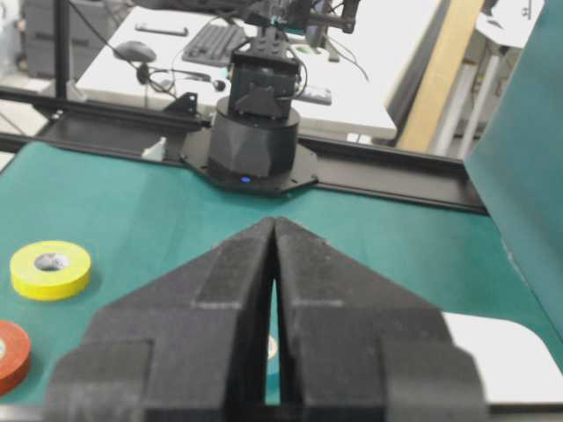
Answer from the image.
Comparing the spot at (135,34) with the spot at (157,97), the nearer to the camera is the spot at (157,97).
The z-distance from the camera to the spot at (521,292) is 69 centimetres.
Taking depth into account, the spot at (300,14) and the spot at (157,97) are 48 centimetres apart.
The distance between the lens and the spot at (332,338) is 8 centimetres.
